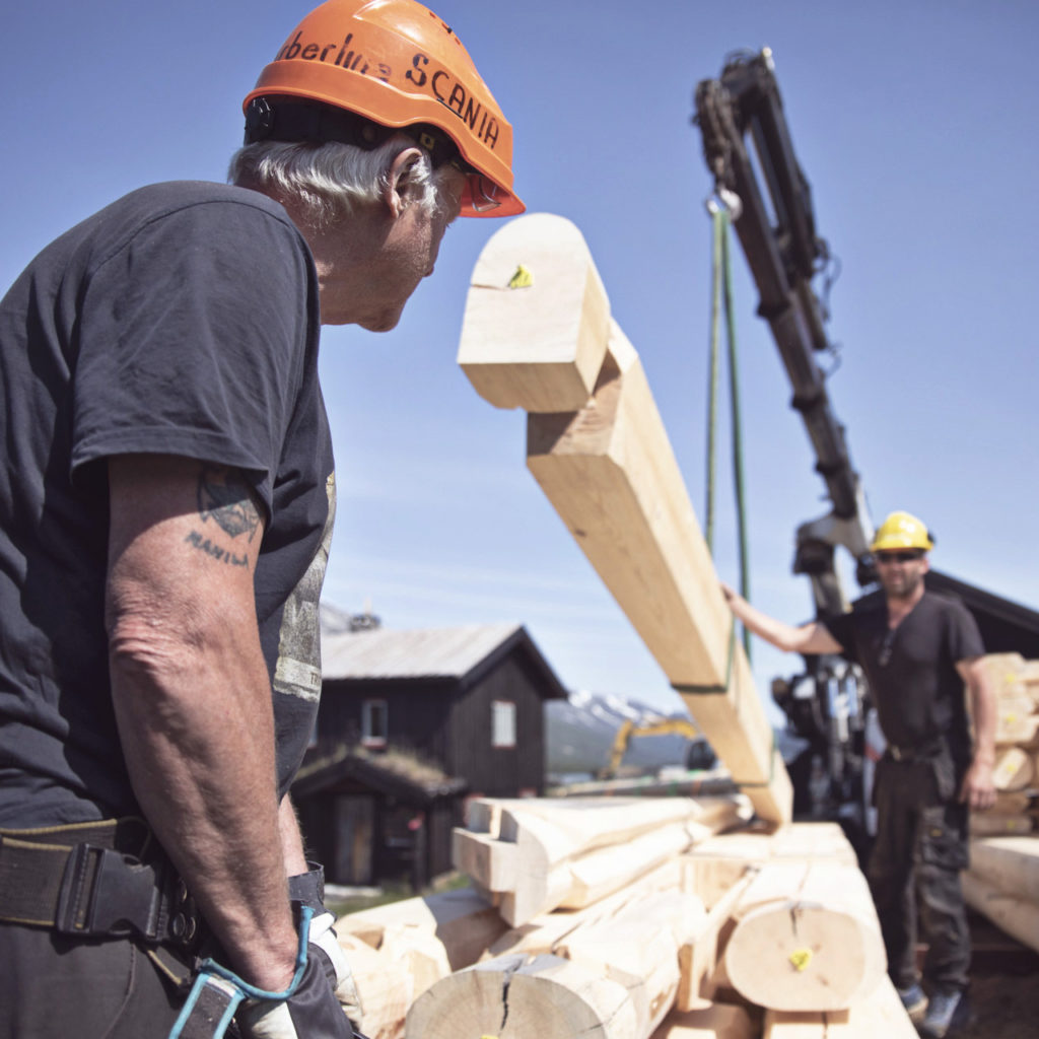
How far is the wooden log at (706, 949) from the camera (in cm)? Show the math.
Endpoints: (744, 869), (693, 1010)
True size: about 39.8 cm
Size in pixels = sqrt((744 - 693)^2 + (1010 - 869)^2) = 150 px
Focal length: about 950 px
Depth = focal length * true size / size in pixels = 950 * 39.8 / 150 = 252.1 cm
